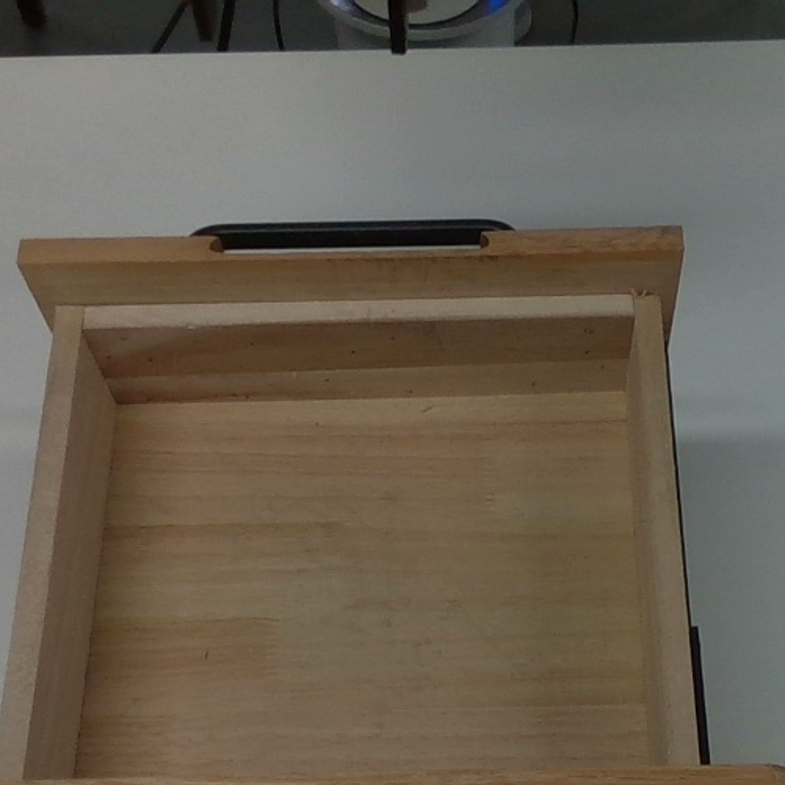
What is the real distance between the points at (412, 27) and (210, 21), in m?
0.10
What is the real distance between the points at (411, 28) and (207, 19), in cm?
9.7
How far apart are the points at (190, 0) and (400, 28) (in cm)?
9.9
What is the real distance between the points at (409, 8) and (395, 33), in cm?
1.5
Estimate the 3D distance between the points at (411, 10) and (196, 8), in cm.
10.1
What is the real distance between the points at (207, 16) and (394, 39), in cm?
8.9
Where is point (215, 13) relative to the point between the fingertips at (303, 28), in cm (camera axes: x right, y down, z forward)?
-4.2, -0.7, -0.3
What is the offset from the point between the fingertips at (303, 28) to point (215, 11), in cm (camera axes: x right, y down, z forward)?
-4.2, -0.7, -0.3
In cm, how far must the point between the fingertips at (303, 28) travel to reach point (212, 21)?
4.4
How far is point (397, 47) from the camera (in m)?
0.68
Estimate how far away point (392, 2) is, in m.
0.65
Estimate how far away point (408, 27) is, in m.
0.67
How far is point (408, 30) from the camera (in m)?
0.67
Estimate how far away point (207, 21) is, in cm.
67.1
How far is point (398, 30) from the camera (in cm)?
66.8
